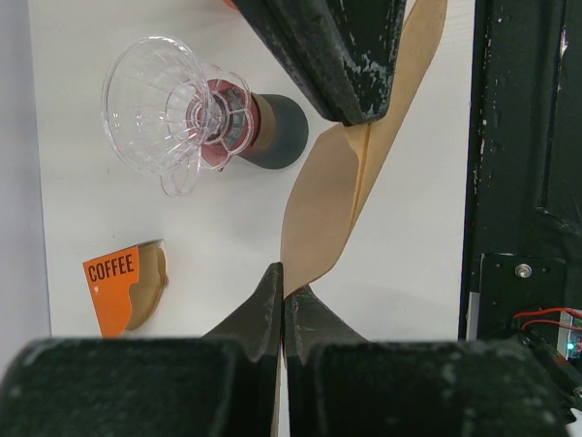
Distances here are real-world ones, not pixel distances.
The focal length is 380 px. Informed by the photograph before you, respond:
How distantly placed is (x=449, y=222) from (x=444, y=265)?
47 mm

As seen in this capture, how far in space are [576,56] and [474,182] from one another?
0.452 feet

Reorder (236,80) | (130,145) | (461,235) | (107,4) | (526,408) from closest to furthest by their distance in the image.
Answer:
(526,408) < (130,145) < (236,80) < (461,235) < (107,4)

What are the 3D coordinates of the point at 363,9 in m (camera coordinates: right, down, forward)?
(0.013, -0.039, 0.070)

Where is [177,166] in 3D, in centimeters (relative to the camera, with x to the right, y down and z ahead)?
(-9.1, -4.2, 30.2)

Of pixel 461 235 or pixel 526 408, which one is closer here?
pixel 526 408

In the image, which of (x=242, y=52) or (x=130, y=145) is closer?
(x=130, y=145)

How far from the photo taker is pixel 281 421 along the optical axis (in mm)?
91

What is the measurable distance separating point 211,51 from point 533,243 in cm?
44.5

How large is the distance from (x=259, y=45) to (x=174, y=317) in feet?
1.331

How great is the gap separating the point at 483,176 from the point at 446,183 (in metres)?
0.036

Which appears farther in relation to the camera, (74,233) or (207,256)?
(74,233)

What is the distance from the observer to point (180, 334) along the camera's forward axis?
0.573 metres

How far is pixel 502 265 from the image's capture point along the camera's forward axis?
38.3cm

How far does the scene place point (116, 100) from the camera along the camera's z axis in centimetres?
31.3

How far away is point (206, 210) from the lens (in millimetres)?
531

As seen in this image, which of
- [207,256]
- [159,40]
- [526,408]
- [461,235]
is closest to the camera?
[526,408]

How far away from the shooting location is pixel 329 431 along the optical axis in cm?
3.0

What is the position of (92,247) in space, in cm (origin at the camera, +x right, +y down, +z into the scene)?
(-33.9, 5.0, 64.1)

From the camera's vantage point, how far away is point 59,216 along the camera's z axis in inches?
26.43

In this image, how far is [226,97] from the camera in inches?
13.57

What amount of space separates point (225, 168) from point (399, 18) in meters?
0.448

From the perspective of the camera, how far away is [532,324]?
0.375 m
